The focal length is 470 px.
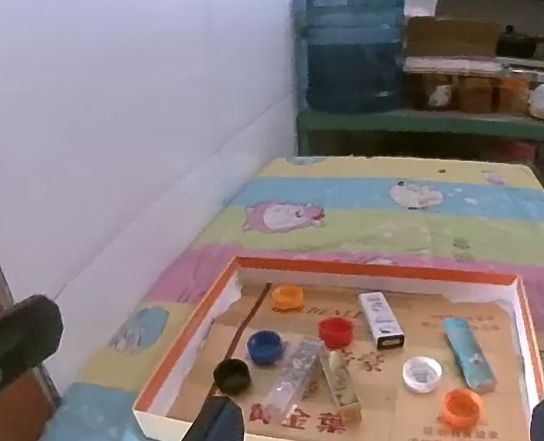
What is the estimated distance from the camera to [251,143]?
0.88m

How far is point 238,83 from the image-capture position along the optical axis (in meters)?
0.80

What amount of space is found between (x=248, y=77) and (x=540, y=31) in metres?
1.91

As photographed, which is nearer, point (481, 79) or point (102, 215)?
point (102, 215)

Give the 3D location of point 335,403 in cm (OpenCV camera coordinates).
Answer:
(4.3, 13.2, 32.2)

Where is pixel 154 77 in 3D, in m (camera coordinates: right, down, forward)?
(-0.147, -0.172, 0.544)

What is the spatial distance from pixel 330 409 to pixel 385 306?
0.13m

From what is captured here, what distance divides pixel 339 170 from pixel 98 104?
1.563ft

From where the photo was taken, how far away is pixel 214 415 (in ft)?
0.34

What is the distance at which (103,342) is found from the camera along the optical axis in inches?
17.86

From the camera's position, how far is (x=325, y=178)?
0.79 metres

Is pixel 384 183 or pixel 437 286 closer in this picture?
pixel 437 286

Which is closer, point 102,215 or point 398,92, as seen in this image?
point 102,215

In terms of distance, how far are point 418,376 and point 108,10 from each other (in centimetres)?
45.7

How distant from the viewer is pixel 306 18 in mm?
1141

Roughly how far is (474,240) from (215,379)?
365mm

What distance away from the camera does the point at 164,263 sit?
1.907 ft

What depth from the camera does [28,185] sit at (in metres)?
0.36

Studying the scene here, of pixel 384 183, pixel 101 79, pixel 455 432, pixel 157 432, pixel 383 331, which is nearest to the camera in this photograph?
pixel 455 432

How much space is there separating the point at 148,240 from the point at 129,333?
4.89 inches

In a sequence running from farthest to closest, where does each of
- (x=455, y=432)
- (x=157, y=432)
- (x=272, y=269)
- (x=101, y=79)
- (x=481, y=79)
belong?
(x=481, y=79) → (x=272, y=269) → (x=101, y=79) → (x=157, y=432) → (x=455, y=432)

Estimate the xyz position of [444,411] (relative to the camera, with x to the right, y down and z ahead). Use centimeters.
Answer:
(12.1, 13.8, 30.6)

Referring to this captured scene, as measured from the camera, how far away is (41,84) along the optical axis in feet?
1.19
